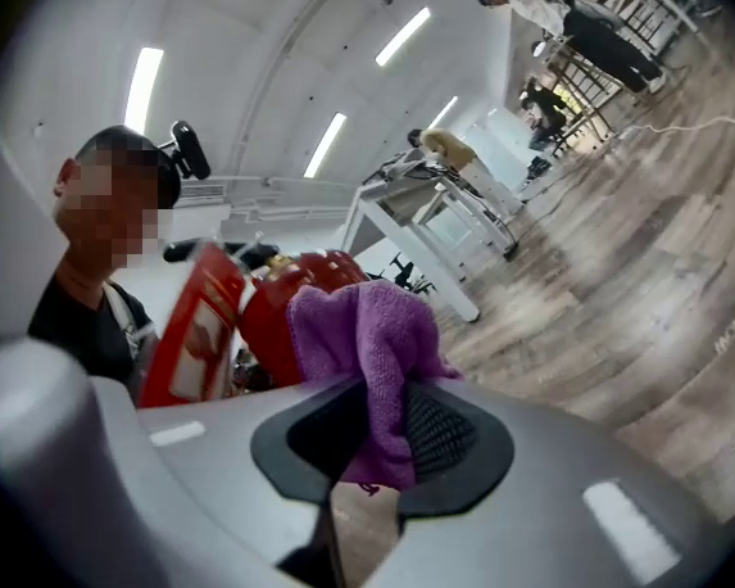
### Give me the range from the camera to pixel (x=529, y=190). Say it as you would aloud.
One hundred ninety-five centimetres.

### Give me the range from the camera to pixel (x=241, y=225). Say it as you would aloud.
Three hundred eleven centimetres.

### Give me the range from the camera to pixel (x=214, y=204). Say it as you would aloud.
Two hundred twenty centimetres.

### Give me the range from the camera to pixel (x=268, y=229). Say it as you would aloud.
Three hundred forty-four centimetres.

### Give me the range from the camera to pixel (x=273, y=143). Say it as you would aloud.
Two hundred sixty-five centimetres.

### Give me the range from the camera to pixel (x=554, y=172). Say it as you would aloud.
One hundred thirty-five centimetres.

